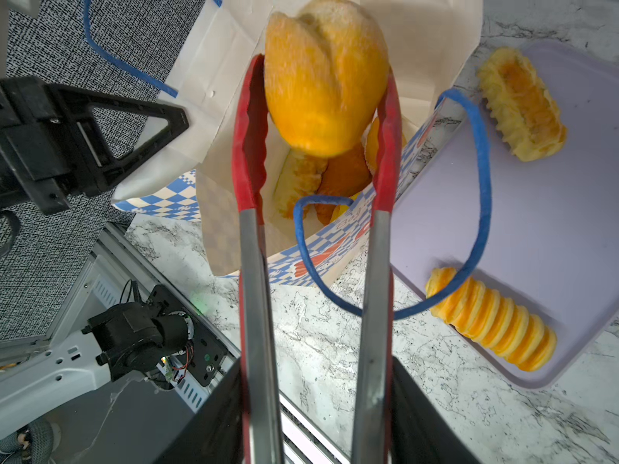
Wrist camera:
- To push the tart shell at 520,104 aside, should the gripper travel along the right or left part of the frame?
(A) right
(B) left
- A
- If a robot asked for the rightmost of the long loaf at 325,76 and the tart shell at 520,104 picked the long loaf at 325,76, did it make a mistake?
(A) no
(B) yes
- B
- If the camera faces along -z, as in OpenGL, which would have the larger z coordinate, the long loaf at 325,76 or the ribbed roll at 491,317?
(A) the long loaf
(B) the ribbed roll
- A
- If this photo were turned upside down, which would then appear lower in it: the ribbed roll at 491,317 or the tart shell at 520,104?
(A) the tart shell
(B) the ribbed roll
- A
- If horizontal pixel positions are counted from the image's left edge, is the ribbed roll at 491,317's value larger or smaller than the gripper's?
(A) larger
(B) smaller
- A
